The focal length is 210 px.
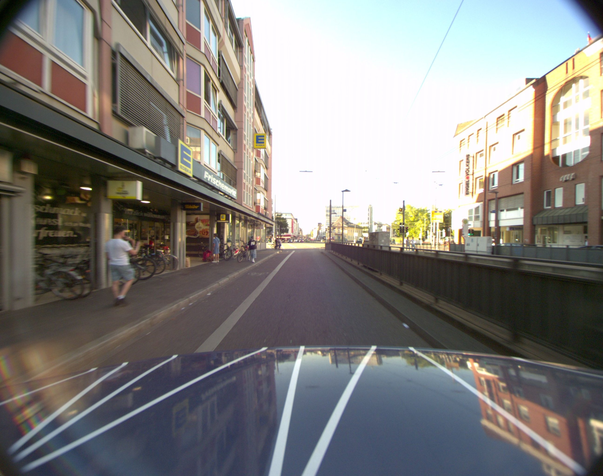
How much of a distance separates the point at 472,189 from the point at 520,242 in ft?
27.5

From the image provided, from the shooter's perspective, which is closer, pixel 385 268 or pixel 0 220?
pixel 0 220

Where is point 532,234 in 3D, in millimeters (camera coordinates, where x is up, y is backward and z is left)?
(538, -20875, -22673)

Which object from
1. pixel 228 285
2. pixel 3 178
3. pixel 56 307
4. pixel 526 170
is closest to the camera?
pixel 3 178

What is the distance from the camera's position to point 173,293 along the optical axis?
615 cm

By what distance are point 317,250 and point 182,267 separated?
18918 millimetres

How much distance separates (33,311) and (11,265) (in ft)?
3.71

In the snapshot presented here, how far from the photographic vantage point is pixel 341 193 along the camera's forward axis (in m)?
14.5

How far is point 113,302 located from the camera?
4.42m

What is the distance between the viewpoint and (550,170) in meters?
20.1

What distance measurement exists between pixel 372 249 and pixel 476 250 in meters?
12.9

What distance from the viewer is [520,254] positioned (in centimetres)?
1295

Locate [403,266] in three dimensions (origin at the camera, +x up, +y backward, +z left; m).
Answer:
(-0.62, -5.08, -2.42)

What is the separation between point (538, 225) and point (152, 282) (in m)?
33.8

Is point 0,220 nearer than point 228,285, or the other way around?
point 0,220

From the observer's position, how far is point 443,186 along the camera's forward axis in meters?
14.3

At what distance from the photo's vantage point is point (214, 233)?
12.5 m

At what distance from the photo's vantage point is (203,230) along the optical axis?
46.0ft

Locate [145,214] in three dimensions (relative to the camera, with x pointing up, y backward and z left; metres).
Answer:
(1.34, -11.06, 8.23)

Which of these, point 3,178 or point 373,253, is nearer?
point 3,178

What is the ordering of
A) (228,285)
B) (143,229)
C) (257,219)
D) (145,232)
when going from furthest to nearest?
(257,219), (143,229), (145,232), (228,285)

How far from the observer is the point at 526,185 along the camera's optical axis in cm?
2130

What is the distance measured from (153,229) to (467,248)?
75.4 feet
